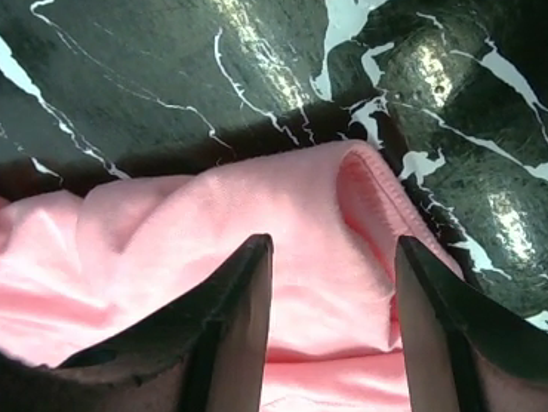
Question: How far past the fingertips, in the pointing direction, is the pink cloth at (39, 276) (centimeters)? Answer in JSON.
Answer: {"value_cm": 4.9}

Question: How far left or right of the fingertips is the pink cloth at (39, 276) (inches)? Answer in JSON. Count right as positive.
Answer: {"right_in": -5.2}

